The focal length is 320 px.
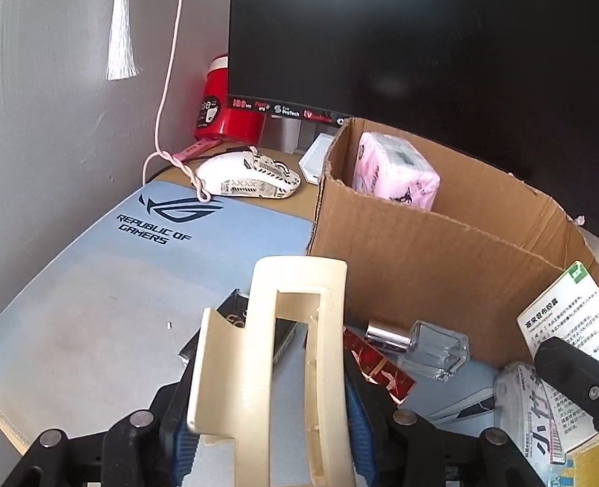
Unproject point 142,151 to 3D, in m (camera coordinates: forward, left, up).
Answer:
(0.364, 0.199, 0.123)

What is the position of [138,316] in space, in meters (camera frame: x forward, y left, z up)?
(0.200, 0.114, -0.050)

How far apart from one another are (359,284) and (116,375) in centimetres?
16.4

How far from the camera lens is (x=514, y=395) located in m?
0.16

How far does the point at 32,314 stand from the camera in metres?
0.18

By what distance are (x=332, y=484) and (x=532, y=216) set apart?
33.0 centimetres

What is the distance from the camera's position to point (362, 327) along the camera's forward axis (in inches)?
8.53

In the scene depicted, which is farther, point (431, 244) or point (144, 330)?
point (144, 330)

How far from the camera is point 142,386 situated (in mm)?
161

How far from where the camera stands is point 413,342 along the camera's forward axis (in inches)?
7.40

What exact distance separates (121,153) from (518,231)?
46.2 centimetres

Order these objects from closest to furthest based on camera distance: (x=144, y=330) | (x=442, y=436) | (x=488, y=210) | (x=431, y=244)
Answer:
(x=442, y=436)
(x=431, y=244)
(x=144, y=330)
(x=488, y=210)

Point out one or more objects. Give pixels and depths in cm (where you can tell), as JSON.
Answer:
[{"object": "cardboard box", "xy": [442, 257], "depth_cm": 16.5}, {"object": "desk mat", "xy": [81, 299], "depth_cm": 20.0}, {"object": "small glass bottle", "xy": [427, 350]}, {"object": "red patterned carton", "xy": [373, 363], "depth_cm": 17.7}]

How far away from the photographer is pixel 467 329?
0.623ft

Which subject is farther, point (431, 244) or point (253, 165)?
point (253, 165)

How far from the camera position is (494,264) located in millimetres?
156

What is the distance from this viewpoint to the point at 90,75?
23.9 cm

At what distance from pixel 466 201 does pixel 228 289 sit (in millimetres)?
244
